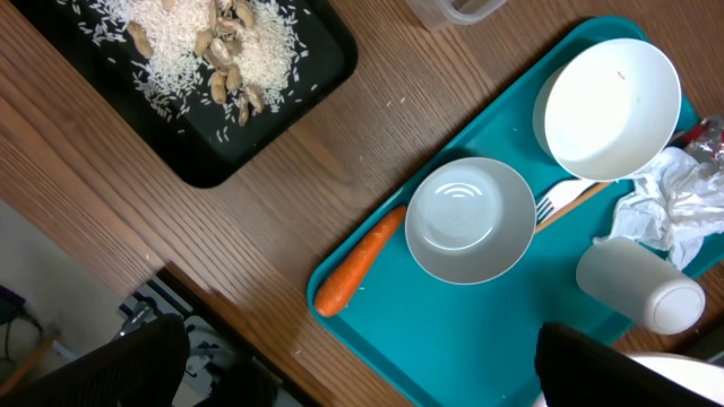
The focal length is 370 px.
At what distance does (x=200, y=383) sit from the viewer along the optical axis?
37.1cm

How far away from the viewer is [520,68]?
345mm

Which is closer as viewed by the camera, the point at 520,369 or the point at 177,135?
the point at 177,135

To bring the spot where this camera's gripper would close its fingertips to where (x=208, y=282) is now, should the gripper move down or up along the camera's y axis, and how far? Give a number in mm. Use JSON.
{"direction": "down", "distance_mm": 46}

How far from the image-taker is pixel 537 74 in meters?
0.343

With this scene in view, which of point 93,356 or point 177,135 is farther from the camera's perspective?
point 177,135

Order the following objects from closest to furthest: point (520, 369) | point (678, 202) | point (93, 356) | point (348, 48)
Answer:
point (93, 356), point (348, 48), point (678, 202), point (520, 369)

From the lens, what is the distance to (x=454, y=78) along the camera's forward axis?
343mm

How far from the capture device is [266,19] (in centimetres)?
31.3

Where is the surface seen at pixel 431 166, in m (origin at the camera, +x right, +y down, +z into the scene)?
(0.066, -0.037, 0.355)

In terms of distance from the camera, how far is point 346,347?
0.411 metres

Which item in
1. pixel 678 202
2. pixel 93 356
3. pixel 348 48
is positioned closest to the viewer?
pixel 93 356

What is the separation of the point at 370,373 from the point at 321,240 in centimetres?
17.3

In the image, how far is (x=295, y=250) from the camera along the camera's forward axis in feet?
1.237

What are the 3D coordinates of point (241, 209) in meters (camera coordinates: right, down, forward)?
(-0.120, 0.005, 0.362)

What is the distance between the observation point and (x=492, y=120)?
1.159ft

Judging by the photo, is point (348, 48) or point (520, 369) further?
point (520, 369)

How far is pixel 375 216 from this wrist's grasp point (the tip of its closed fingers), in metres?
0.266

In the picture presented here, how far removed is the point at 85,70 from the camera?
0.316 metres

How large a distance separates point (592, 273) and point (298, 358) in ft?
1.085

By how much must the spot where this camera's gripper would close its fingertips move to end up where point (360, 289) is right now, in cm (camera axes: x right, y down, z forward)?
(-0.2, 5.7, 29.6)

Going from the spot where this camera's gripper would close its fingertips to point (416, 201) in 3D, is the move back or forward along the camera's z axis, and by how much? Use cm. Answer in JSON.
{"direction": "forward", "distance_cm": 26.0}

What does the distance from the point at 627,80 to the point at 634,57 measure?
2.5 centimetres

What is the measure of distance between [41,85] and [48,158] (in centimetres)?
6.5

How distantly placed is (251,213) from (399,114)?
17.3cm

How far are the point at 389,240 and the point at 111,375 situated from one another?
12.57 inches

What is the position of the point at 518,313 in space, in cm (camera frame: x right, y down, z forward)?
(17.5, 12.3, 41.3)
